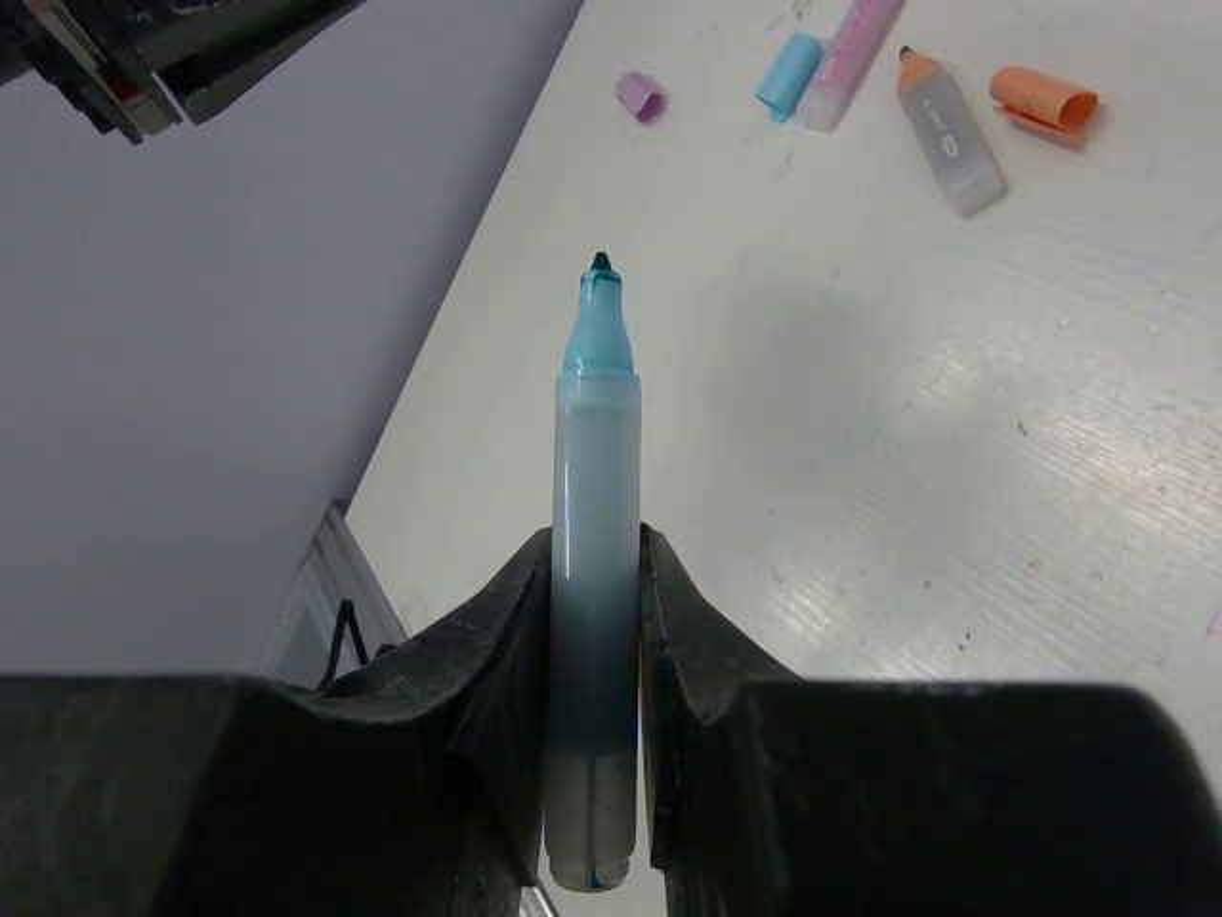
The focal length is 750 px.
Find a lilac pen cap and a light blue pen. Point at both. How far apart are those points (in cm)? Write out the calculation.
Lilac pen cap: pixel (638, 90), depth ≈ 51.3 cm
Light blue pen: pixel (596, 497), depth ≈ 11.8 cm
Difference across the image ≈ 25.7 cm
Depth difference = 51.3 − 11.8 = 39.5 cm
Total distance = √(difference across the image² + depth difference²) = √(25.7² + 39.5²) = 47.1 cm
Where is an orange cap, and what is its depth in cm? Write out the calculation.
Pixel: (1037, 100)
Edge pixels: (991, 83), (1087, 119)
Size in the image = √((1087 − 991)² + (119 − 83)²) = 103 px
Actual size ≈ 4.3 cm
Distance = focal length × actual size ÷ size in the image = 750 × 4.3 ÷ 103 = 31.3 cm
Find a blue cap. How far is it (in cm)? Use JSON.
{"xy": [795, 65], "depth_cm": 41.9}
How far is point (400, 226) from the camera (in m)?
0.65
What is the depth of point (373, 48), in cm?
57.7
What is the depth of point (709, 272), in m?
0.45
